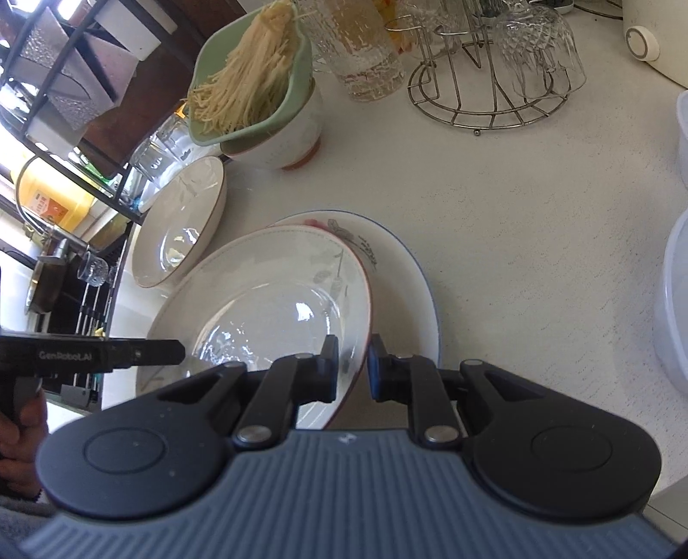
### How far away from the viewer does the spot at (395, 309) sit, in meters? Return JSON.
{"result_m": 0.181}

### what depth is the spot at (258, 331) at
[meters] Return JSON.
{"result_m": 0.193}

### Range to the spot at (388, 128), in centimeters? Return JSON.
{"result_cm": 28.7}

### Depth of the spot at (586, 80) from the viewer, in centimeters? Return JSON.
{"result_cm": 20.6}

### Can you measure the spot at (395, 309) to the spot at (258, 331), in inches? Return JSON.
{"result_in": 3.4}

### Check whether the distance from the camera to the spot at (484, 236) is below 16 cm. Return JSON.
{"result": false}

